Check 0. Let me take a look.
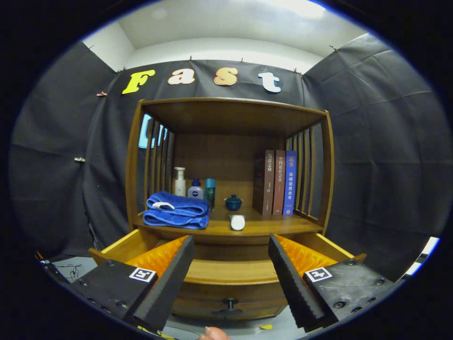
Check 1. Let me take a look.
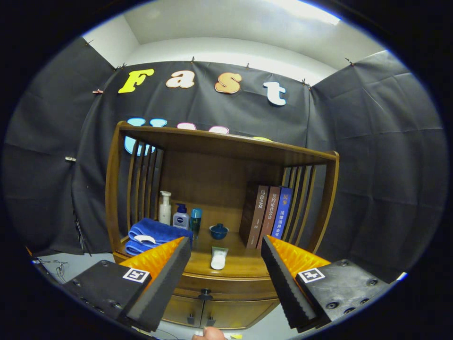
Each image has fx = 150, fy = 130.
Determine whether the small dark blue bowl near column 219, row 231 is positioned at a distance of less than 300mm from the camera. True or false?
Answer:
False
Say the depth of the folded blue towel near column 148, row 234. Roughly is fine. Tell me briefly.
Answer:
I'd say 365mm.
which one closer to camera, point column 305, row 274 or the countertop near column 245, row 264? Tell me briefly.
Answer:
Going with point column 305, row 274.
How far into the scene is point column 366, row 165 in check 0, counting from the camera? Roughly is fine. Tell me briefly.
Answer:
Roughly 595mm from the viewpoint.
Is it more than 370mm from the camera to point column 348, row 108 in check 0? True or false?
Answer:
True
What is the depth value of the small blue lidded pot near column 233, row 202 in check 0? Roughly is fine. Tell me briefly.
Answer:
The depth is 575mm.
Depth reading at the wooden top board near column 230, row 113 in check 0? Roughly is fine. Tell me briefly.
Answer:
Close to 443mm.
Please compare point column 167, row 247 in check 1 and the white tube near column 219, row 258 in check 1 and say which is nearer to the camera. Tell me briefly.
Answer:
The closer one is point column 167, row 247 in check 1.
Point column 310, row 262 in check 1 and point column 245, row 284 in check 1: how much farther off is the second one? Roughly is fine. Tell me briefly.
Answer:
Point column 245, row 284 in check 1 is 219mm farther back.
